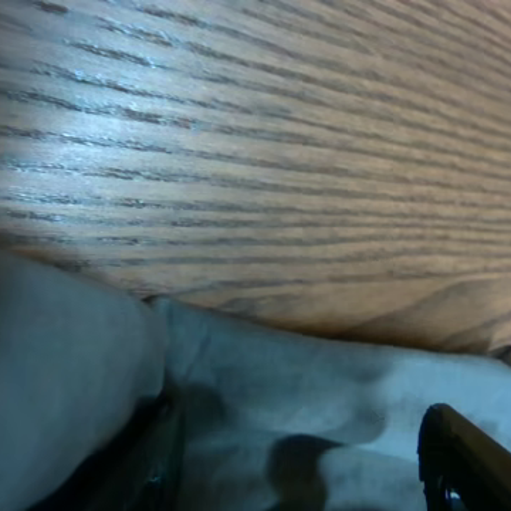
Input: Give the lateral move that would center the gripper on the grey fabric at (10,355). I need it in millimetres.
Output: Left by 41 millimetres
